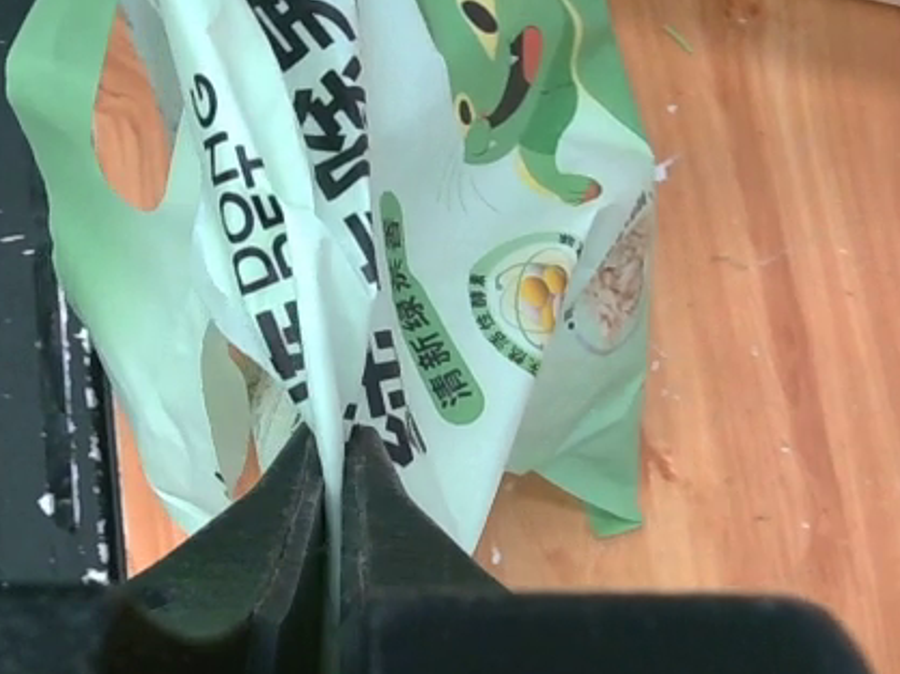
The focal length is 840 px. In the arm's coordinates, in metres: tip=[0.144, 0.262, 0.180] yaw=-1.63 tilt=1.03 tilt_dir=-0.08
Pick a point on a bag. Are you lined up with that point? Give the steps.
Bag: at (405, 214)
Going straight down, the gripper lands at: (339, 462)
Error right in the image ≈ 0.014 m
Error up in the image ≈ 0.053 m
Image right, in the arm's axes = (cos(yaw), sin(yaw)) = (cos(-1.63), sin(-1.63)) = (-0.059, -0.998)
Image up, in the arm's axes = (-sin(yaw), cos(yaw)) = (0.998, -0.059)
Move = error right × image right + error up × image up = 0.014 × (-0.059, -0.998) + 0.053 × (0.998, -0.059) = (0.052, -0.017) m
Target = tip + move = (0.144, 0.262) + (0.052, -0.017) = (0.196, 0.245) m
Distance to move = √(0.052² + (-0.017)²) = 0.055 m
Lined up (within 0.02 m)? 0.055 ≥ 0.02, so no
